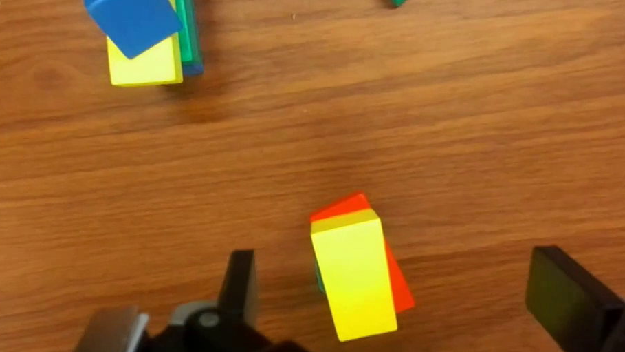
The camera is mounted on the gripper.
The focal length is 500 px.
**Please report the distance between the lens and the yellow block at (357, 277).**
Around 0.239 m.

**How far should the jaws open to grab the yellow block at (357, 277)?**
Around 0.031 m.

